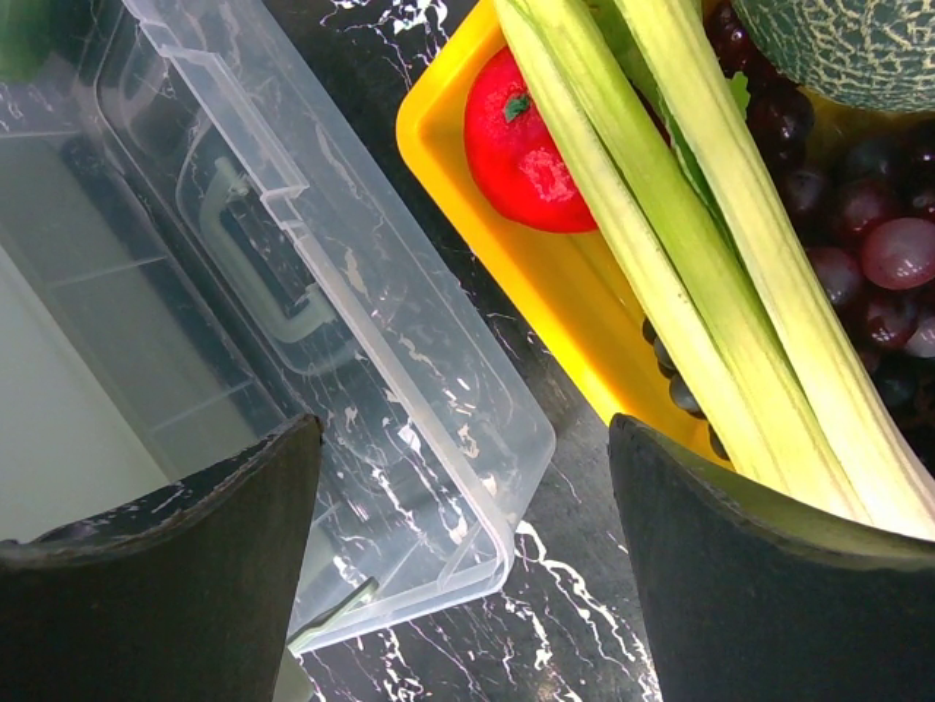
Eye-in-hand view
Question: Which way should the end effector shift to line up with the red tomato, left or right?
Answer: Right!

Question: How far must the end effector move forward until its tips are level with the red tomato? A rough figure will do.
Answer: 4 inches forward.

